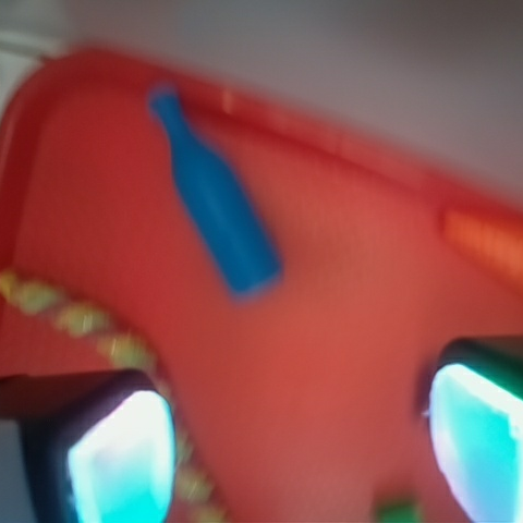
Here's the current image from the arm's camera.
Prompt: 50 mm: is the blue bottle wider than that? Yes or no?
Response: No.

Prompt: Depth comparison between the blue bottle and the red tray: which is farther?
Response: The red tray.

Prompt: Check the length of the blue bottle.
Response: 112 mm.

